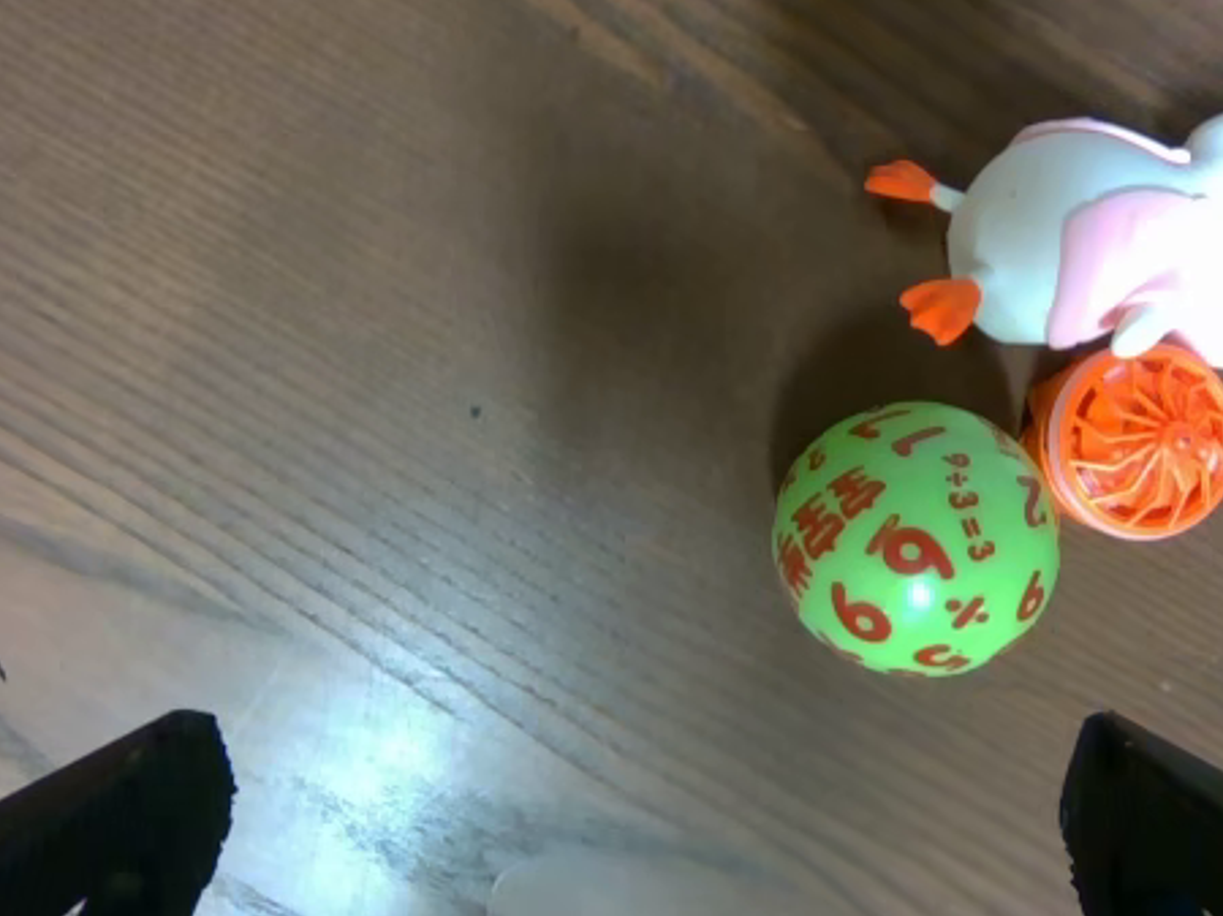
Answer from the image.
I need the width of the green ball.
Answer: about 59 mm
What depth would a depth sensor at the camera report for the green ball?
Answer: about 186 mm
